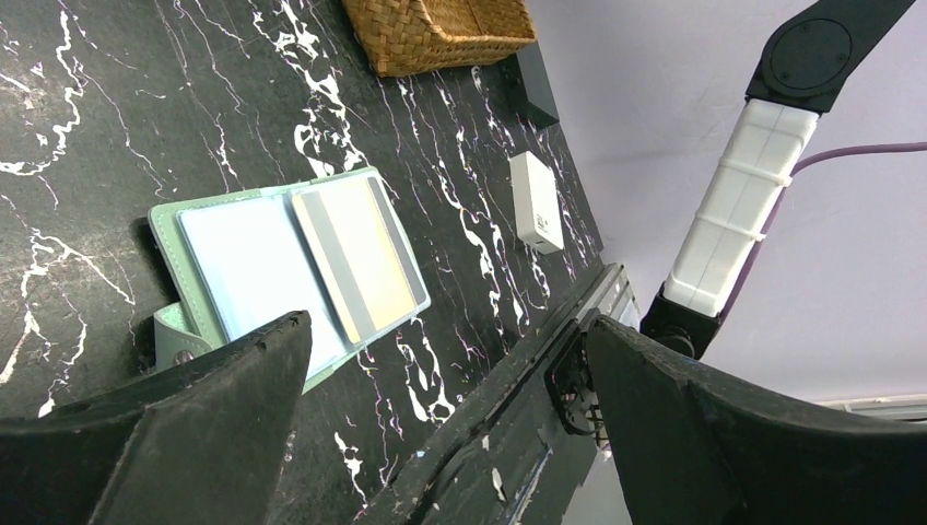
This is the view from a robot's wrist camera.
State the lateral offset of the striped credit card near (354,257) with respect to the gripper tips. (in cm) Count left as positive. 5.5
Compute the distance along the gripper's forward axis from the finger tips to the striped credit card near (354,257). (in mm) 95
